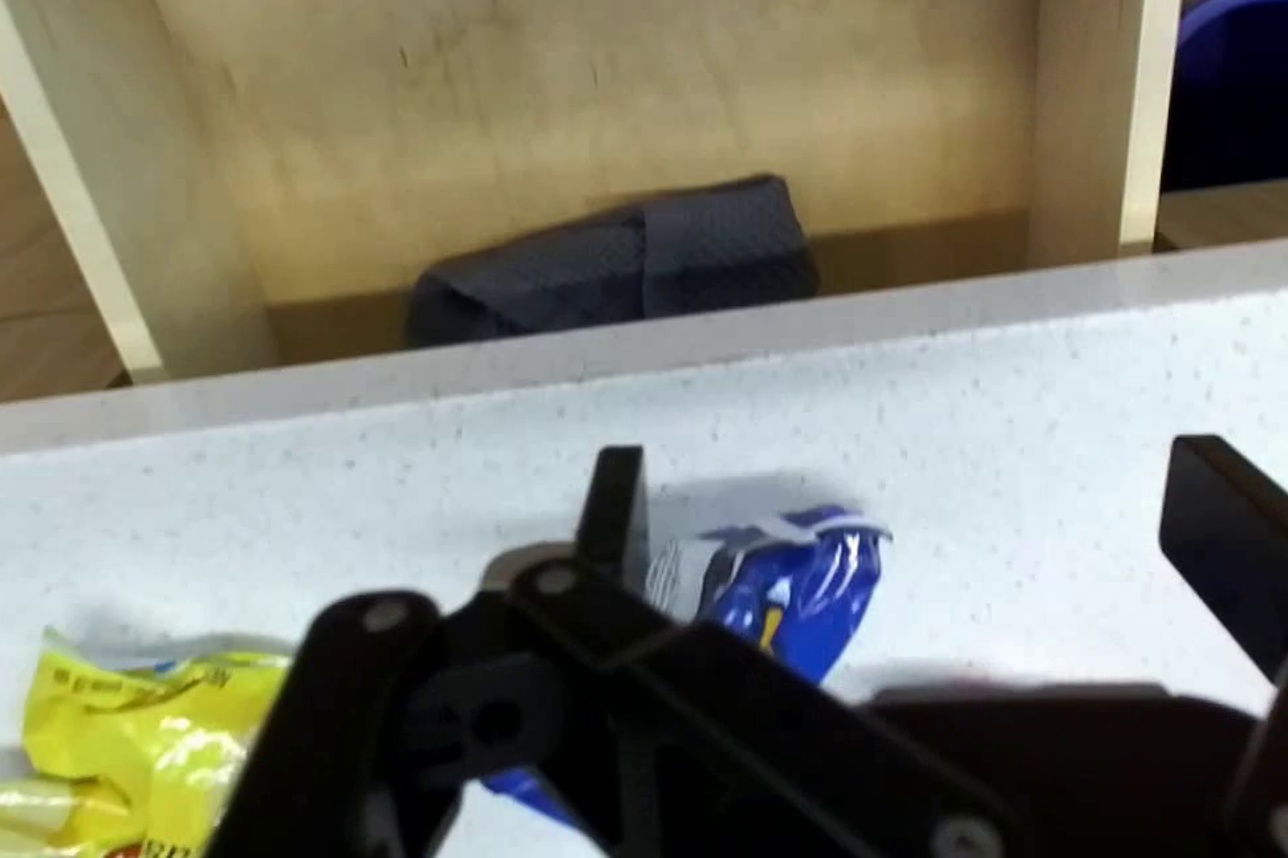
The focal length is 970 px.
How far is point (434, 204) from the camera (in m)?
0.413
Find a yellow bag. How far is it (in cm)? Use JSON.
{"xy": [141, 730], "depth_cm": 29.2}
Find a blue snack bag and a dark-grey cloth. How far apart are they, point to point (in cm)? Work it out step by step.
Blue snack bag: pixel (777, 577), depth ~ 29.6 cm
Dark-grey cloth: pixel (690, 252), depth ~ 38.9 cm
Gap across the image ~ 11.5 cm
Depth gap = 38.9 - 29.6 = 9.3 cm
Straight-line distance = sqrt(gap across the image**2 + depth gap**2) = sqrt(11.5**2 + 9.3**2) = 14.8 cm
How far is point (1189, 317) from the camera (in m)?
0.286
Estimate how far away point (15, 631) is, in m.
0.311
